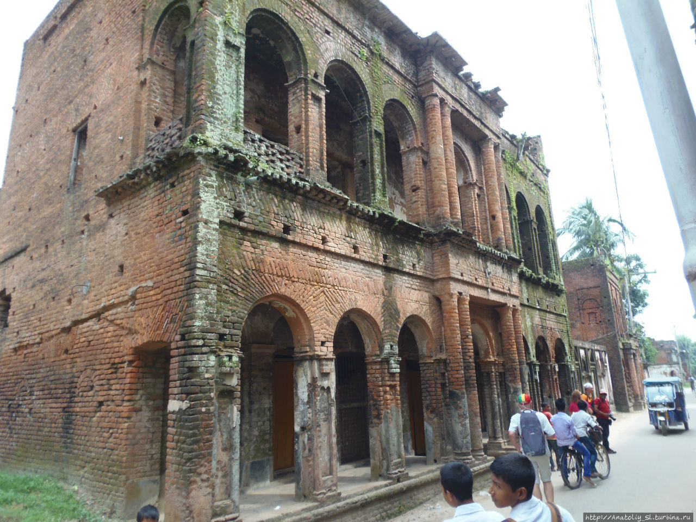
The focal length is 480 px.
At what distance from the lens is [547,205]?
2161cm

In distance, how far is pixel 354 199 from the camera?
13.6 m

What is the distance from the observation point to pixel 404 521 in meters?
8.53

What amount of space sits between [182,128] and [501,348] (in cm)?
1086

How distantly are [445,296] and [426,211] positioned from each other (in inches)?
90.0

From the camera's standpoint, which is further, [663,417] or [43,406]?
[663,417]

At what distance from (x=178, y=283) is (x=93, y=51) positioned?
7.35 metres

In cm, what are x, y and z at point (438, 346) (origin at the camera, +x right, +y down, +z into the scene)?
(218, 206, 1150)

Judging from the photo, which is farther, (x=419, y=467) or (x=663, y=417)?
(x=663, y=417)

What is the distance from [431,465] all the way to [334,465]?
3.54 m

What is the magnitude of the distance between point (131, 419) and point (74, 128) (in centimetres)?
734

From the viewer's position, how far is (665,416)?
658 inches

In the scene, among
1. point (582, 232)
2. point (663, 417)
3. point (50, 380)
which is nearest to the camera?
point (50, 380)

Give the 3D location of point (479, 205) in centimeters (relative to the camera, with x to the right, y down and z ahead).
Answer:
(424, -180, 1541)

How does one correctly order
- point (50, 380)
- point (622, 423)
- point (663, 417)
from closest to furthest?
point (50, 380)
point (663, 417)
point (622, 423)

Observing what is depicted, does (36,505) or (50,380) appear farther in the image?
(50,380)

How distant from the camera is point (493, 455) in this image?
12117 millimetres

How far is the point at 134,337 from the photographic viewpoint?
739cm

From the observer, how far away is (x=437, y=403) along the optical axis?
11133 millimetres

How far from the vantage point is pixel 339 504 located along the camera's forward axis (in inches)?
304

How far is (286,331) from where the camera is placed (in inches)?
431

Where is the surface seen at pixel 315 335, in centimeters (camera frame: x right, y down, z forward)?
(-57, 129, 826)

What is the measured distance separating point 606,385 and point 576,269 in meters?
7.45
